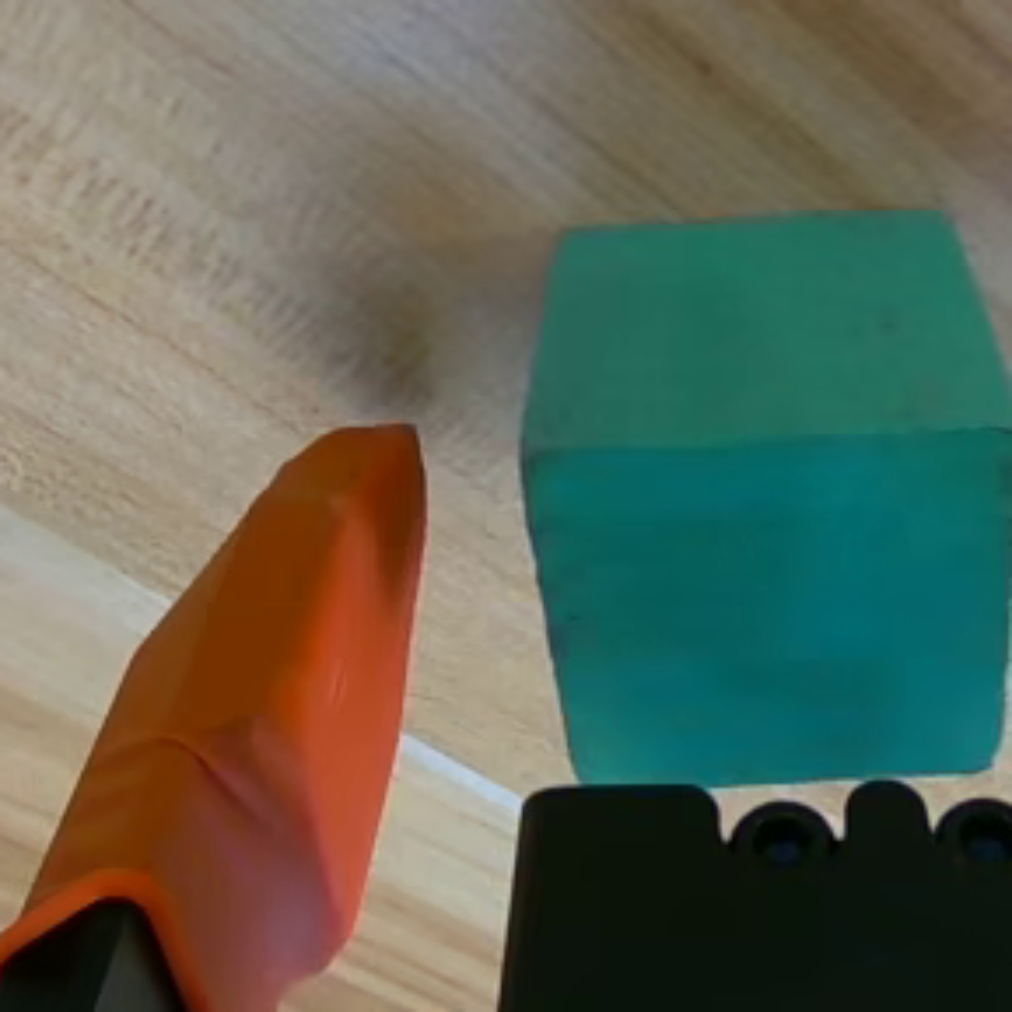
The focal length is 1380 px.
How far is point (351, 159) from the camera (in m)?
0.139
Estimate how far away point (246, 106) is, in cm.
13.6
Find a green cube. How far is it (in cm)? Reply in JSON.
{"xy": [768, 421], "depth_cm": 11.2}
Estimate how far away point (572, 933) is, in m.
0.070
